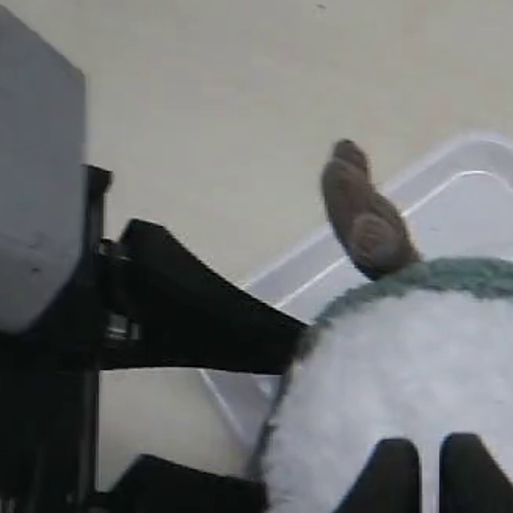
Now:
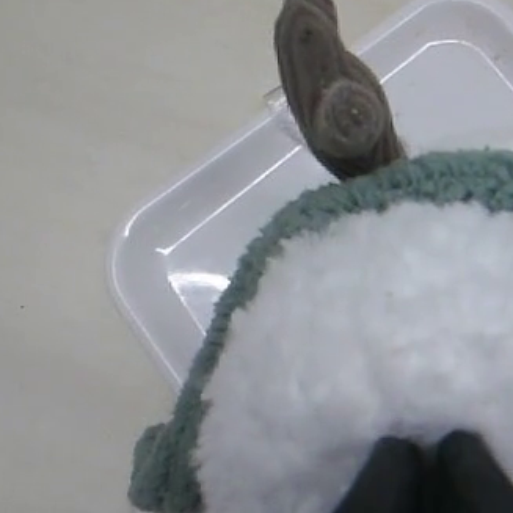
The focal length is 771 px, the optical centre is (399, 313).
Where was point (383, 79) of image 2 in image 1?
[416, 204]
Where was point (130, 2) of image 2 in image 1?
[216, 137]
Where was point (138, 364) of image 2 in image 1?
[211, 433]
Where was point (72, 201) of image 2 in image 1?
hidden
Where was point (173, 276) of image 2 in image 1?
hidden
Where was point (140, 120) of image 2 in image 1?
[221, 230]
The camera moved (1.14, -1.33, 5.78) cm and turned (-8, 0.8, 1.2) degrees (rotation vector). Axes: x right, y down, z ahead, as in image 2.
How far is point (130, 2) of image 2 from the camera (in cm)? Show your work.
Match in image 1: (216, 137)
Lens distortion: small
With the camera's turn undone = (216, 137) rotated by (8, -0.8, -1.2) degrees = (191, 23)
Disparity in x = 191 − 130 = 61 px
Pixels from centre = 191 − 399 = -208 px
Depth = (focal length × move right − pixels from centre × move ahead) ÷ disparity = (771 × 1.14 − (-208) × 5.78) ÷ 61 = (878.94 − (-1202.24)) ÷ 61 = 2081.18 ÷ 61 = 34.1 cm
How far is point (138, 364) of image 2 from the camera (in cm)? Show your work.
Match in image 1: (211, 433)
Lens distortion: small
With the camera's turn undone = (211, 433) rotated by (8, -0.8, -1.2) degrees = (203, 329)
Disparity in x = 203 − 138 = 65 px
Pixels from centre = 203 − 399 = -196 px
Depth = (focal length × move right − pixels from centre × move ahead) ÷ disparity = (771 × 1.14 − (-196) × 5.78) ÷ 65 = (878.94 − (-1132.88)) ÷ 65 = 2011.82 ÷ 65 = 31.0 cm
